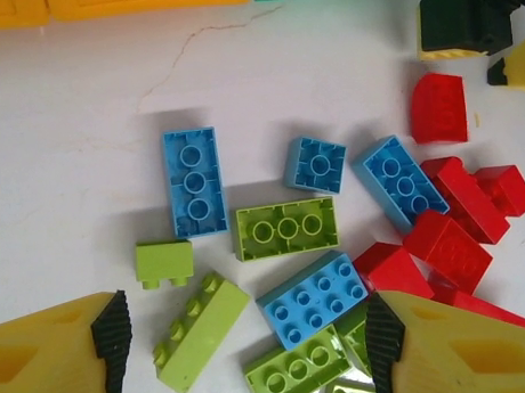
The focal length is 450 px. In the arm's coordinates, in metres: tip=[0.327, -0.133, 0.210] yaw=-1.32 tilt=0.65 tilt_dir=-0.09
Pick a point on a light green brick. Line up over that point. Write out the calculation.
Light green brick: pixel (201, 332)
Going straight down, the gripper lands at: (174, 256)
Error right in the picture ≈ 0.015 m
Error up in the picture ≈ -0.041 m
Picture right, in the arm's axes = (cos(yaw), sin(yaw)) = (cos(-1.32), sin(-1.32)) = (0.248, -0.969)
Picture up, in the arm's axes = (-sin(yaw), cos(yaw)) = (0.969, 0.248)
Move = error right × picture right + error up × picture up = 0.015 × (0.248, -0.969) + (-0.041) × (0.969, 0.248) = (-0.036, -0.025) m
Goal = tip + move = (0.327, -0.133) + (-0.036, -0.025) = (0.291, -0.158) m
Length of the move = √((-0.036)² + (-0.025)²) = 0.044 m
Already lined up (within 0.02 m)? 0.044 ≥ 0.02, so no
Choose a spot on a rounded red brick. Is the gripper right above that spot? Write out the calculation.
Rounded red brick: pixel (439, 106)
Going straight down, the gripper lands at: (174, 256)
Error right in the picture ≈ 0.181 m
Error up in the picture ≈ 0.096 m
Picture right, in the arm's axes = (cos(yaw), sin(yaw)) = (cos(-1.32), sin(-1.32)) = (0.248, -0.969)
Picture up, in the arm's axes = (-sin(yaw), cos(yaw)) = (0.969, 0.248)
Move = error right × picture right + error up × picture up = 0.181 × (0.248, -0.969) + 0.096 × (0.969, 0.248) = (0.138, -0.152) m
Goal = tip + move = (0.327, -0.133) + (0.138, -0.152) = (0.465, -0.285) m
Length of the move = √(0.138² + (-0.152)²) = 0.205 m
Lined up (within 0.02 m)? 0.205 ≥ 0.02, so no
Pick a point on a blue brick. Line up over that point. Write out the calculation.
Blue brick: pixel (316, 299)
Going straight down, the gripper lands at: (174, 256)
Error right in the picture ≈ 0.089 m
Error up in the picture ≈ -0.029 m
Picture right, in the arm's axes = (cos(yaw), sin(yaw)) = (cos(-1.32), sin(-1.32)) = (0.248, -0.969)
Picture up, in the arm's axes = (-sin(yaw), cos(yaw)) = (0.969, 0.248)
Move = error right × picture right + error up × picture up = 0.089 × (0.248, -0.969) + (-0.029) × (0.969, 0.248) = (-0.006, -0.093) m
Goal = tip + move = (0.327, -0.133) + (-0.006, -0.093) = (0.321, -0.226) m
Length of the move = √((-0.006)² + (-0.093)²) = 0.093 m
Already lined up (within 0.02 m)? 0.093 ≥ 0.02, so no
